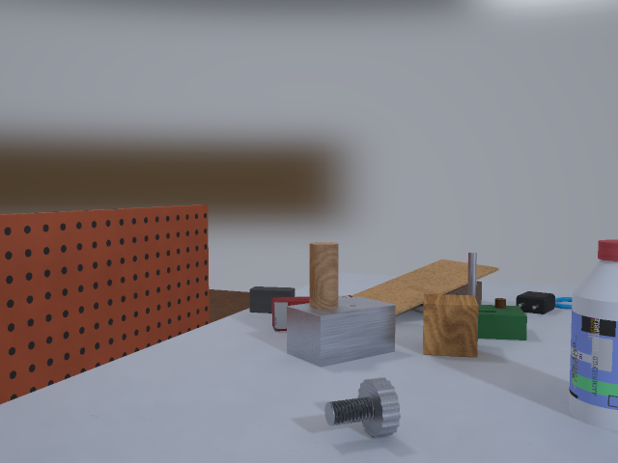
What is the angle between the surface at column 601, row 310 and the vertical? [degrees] 0
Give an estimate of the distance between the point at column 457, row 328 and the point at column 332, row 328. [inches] 5.0
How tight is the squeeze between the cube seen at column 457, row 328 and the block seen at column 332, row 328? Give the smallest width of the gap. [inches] 1.1
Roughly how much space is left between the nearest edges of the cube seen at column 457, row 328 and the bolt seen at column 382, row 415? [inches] 7.5
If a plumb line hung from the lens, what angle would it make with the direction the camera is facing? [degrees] 86
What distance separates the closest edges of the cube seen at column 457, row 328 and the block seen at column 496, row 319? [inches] 1.0
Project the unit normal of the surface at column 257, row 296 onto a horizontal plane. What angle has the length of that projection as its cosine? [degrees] 0
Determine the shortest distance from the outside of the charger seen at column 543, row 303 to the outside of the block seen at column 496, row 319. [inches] 3.3
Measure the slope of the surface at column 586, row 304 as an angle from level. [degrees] 90
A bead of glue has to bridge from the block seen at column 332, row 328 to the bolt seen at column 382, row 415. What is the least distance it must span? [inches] 5.5
